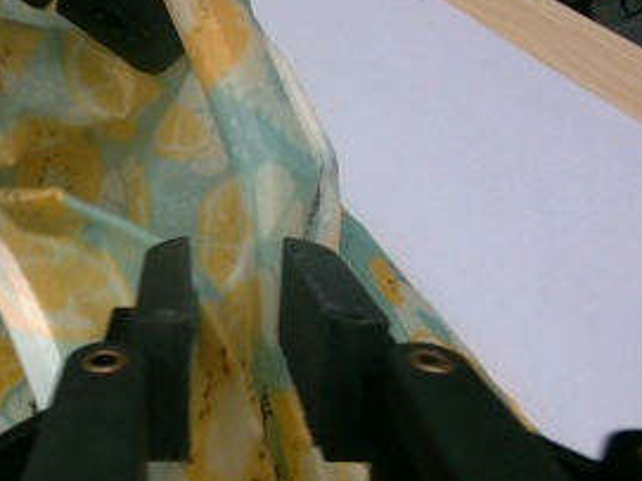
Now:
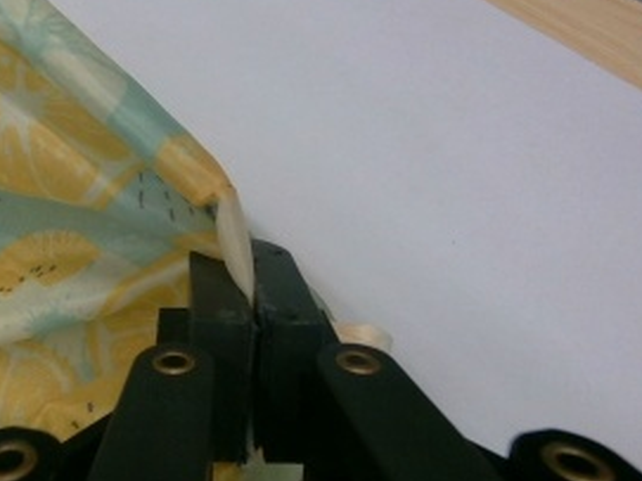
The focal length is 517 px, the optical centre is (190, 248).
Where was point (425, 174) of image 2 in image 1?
[616, 300]
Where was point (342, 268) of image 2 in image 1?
[533, 370]
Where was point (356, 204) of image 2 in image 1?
[548, 316]
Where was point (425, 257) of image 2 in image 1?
[614, 374]
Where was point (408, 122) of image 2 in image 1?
[601, 250]
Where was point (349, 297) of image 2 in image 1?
[539, 396]
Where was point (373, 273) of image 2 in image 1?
[562, 379]
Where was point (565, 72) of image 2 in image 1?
out of view
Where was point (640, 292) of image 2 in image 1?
out of view
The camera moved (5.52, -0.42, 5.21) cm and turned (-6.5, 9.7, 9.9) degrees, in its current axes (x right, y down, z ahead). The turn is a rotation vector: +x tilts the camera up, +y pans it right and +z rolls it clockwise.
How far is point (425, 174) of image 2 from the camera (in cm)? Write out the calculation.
Match in image 1: (616, 300)
Lens distortion: small
With the camera's turn undone = (616, 300) rotated by (6.5, -9.7, -9.9) degrees = (485, 180)
Shift in x = 485 − 425 = 60 px
Pixels from centre = 485 − 190 = 295 px
Depth = (focal length × move right − pixels from centre × move ahead) / shift = (517 × 5.52 − 295 × 5.21) / 60 = (2853.84 − 1536.95) / 60 = 1316.89 / 60 = 21.9 cm
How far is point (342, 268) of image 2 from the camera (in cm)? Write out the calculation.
Match in image 1: (533, 370)
Lens distortion: small
With the camera's turn undone = (533, 370) rotated by (6.5, -9.7, -9.9) degrees = (424, 254)
Shift in x = 424 − 342 = 82 px
Pixels from centre = 424 − 190 = 234 px
Depth = (focal length × move right − pixels from centre × move ahead) / shift = (517 × 5.52 − 234 × 5.21) / 82 = (2853.84 − 1219.14) / 82 = 1634.7 / 82 = 19.9 cm
